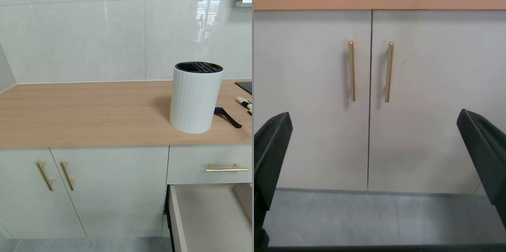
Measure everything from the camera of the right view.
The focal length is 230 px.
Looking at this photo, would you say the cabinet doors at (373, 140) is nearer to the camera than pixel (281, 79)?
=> nope
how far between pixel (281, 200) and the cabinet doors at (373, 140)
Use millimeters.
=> approximately 543 mm
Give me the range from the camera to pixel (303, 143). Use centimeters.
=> approximately 68.2 cm
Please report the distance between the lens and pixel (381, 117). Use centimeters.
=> approximately 61.5 cm
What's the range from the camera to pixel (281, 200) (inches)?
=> approximately 36.2 in
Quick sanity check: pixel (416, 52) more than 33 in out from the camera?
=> nope
